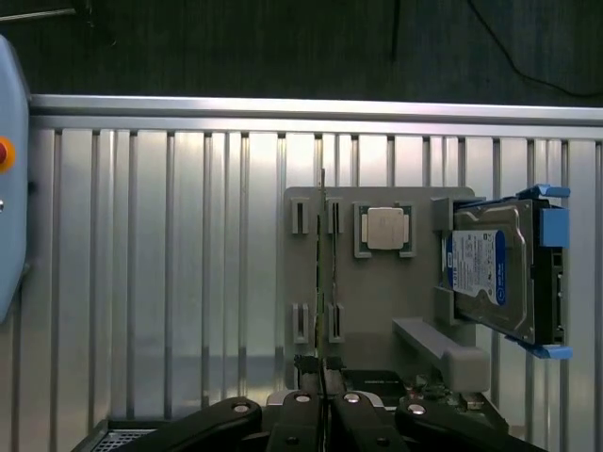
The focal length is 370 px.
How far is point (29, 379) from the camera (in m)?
0.386
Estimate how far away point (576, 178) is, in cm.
41.7
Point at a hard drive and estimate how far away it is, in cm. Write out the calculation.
Position in the image: (503, 266)
Endpoints: (502, 332), (507, 199)
Size in the image = √((507 - 502)² + (332 - 199)²) = 133 px
Real size ≈ 10.3 cm
Depth = focal length · real size / size in the image = 370 · 10.3 / 133 = 28.7 cm
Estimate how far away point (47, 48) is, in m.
1.227
